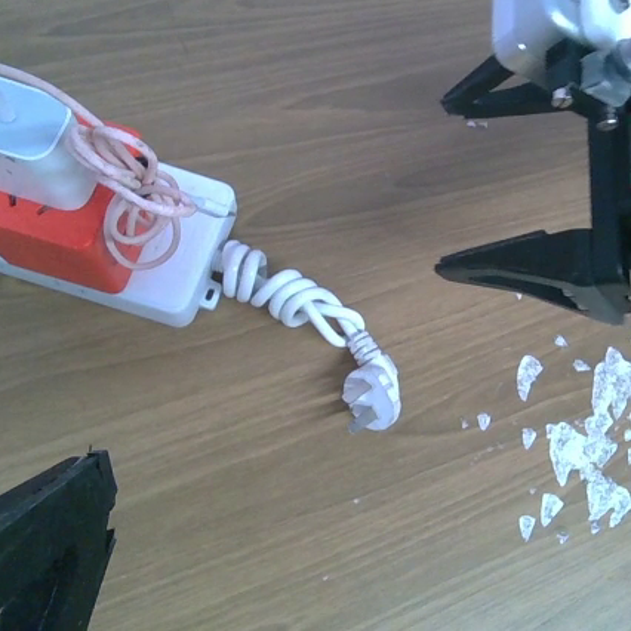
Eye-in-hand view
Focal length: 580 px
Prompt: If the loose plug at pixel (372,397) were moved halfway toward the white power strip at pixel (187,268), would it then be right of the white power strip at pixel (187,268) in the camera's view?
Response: Yes

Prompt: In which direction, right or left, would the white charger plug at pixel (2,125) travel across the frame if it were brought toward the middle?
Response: Right

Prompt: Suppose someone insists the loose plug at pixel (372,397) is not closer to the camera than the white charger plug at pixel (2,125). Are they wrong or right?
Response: Right

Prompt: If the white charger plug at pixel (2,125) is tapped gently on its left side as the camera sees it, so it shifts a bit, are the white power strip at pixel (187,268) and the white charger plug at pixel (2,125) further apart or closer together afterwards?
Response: Closer together

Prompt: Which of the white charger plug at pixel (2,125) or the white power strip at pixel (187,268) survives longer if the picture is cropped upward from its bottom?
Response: The white charger plug

